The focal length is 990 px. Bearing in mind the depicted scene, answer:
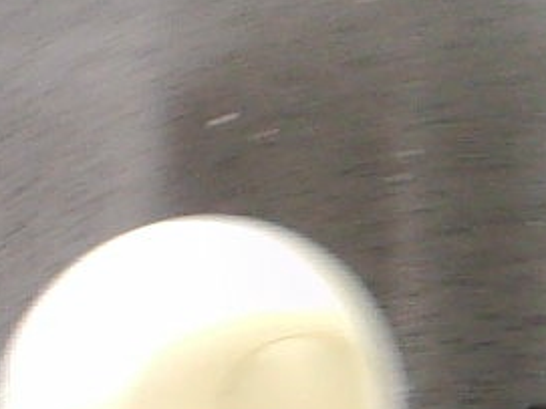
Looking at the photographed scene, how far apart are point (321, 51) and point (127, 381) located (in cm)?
15.6

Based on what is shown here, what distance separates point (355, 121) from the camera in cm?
36.8

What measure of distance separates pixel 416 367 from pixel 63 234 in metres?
0.144

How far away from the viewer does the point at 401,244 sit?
0.351 m

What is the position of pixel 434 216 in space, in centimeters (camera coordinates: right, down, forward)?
(5.7, 0.4, 35.1)

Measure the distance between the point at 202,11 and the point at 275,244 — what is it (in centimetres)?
18.7

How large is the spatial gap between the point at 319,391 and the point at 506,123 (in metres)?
0.116

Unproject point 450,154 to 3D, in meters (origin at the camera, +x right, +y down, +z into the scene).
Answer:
(0.064, -0.018, 0.355)

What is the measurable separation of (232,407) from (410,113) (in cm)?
12.4

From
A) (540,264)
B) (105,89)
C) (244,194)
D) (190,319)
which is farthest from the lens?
(105,89)

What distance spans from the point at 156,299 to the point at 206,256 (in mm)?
27

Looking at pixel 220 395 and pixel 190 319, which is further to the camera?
pixel 220 395

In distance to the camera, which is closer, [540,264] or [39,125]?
[540,264]

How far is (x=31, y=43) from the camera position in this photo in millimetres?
411

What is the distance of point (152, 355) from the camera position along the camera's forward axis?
11.52 inches

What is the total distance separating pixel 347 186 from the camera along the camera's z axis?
0.362 m

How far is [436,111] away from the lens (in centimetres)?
36.1

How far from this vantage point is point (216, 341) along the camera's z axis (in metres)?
0.320

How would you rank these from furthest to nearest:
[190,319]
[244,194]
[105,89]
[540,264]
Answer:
[105,89], [244,194], [540,264], [190,319]

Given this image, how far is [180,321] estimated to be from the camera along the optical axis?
0.962ft

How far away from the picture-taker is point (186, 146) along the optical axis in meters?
0.383

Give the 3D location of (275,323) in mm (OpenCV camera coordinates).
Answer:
(1, 39, 324)

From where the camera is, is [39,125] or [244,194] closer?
[244,194]
